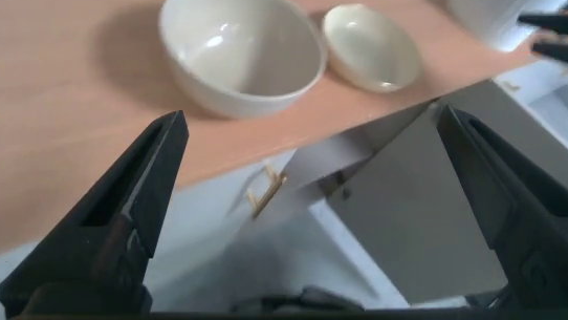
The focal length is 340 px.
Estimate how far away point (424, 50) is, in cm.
50.1
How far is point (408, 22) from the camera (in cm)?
53.8
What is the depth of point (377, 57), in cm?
44.4
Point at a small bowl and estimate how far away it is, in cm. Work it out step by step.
Pixel: (375, 57)
Endpoints: (326, 14), (408, 84)
Apparent size = √((408 - 326)² + (84 - 14)²) = 108 px
Actual size ≈ 13.4 cm
Depth = focal length × actual size / apparent size = 340 × 13.4 / 108 = 42.2 cm
